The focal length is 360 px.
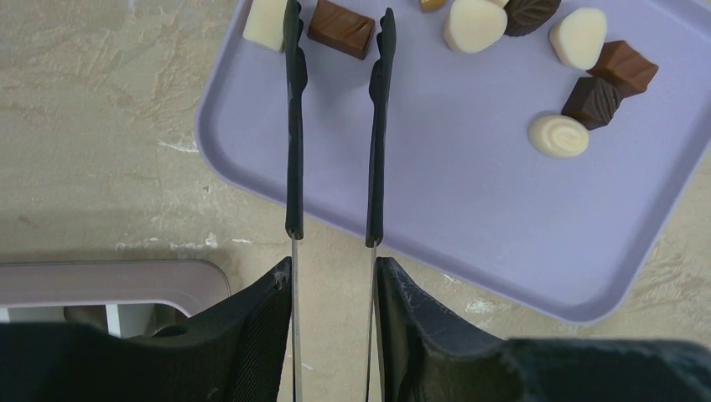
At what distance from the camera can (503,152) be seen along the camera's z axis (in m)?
0.236

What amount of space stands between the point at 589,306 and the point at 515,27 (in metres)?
0.202

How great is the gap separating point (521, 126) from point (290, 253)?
0.172m

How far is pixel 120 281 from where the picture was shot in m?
0.189

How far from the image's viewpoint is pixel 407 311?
92mm

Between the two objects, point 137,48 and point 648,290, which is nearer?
point 137,48

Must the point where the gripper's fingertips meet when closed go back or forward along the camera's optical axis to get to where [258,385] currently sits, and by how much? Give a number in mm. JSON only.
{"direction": "back", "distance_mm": 62}

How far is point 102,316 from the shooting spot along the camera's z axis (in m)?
0.195

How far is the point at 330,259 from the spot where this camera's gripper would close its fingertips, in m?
0.091

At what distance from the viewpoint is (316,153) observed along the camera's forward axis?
0.729 ft

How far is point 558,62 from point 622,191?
4.01 inches

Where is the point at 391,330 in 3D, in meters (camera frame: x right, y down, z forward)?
(0.009, 0.038, 0.108)

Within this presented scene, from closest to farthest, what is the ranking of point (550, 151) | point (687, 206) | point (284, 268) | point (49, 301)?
point (284, 268) < point (49, 301) < point (550, 151) < point (687, 206)

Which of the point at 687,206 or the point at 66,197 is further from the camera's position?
the point at 687,206

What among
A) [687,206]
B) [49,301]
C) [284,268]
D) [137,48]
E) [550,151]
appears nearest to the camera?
[284,268]

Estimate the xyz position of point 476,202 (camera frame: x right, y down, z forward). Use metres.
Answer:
(0.077, -0.002, 0.240)

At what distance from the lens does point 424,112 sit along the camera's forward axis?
0.226m

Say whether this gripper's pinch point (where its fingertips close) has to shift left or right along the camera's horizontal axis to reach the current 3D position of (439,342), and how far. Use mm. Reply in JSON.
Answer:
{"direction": "right", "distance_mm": 23}

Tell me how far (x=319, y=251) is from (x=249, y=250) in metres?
0.044

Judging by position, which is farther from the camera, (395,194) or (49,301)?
(395,194)

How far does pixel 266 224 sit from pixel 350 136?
0.077 metres

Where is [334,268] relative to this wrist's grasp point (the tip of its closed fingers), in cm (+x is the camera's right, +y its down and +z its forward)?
(-0.9, 1.7, 9.1)

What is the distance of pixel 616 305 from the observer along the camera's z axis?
0.251m

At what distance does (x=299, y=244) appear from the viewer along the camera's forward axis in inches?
9.20

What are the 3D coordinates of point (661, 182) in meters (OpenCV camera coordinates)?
(0.213, -0.016, 0.252)

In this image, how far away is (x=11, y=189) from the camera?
208 mm

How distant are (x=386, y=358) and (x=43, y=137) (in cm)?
22.9
